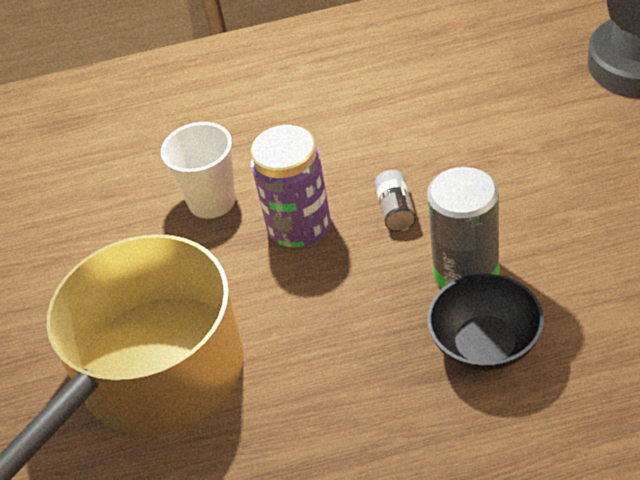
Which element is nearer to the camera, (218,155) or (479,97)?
(218,155)

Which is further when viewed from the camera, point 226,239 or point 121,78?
point 121,78

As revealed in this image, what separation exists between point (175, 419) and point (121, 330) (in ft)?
0.459

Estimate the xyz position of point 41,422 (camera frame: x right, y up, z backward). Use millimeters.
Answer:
(-234, -153, -890)

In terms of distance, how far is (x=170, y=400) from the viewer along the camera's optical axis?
95.8 centimetres

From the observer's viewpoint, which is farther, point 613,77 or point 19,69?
point 19,69

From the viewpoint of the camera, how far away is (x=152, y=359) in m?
1.049

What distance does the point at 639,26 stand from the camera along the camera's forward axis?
1154 millimetres

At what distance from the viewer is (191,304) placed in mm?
1090

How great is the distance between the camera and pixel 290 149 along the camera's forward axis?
1.058 meters

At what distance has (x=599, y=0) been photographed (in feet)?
4.424

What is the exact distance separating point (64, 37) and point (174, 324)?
6.278ft

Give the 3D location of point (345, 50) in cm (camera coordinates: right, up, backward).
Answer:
(3.2, 24.0, -134.6)

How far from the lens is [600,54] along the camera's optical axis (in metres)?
1.224

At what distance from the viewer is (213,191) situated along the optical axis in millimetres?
1140

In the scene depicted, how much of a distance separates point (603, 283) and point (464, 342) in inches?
6.09

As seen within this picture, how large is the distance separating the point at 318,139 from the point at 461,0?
0.307 meters
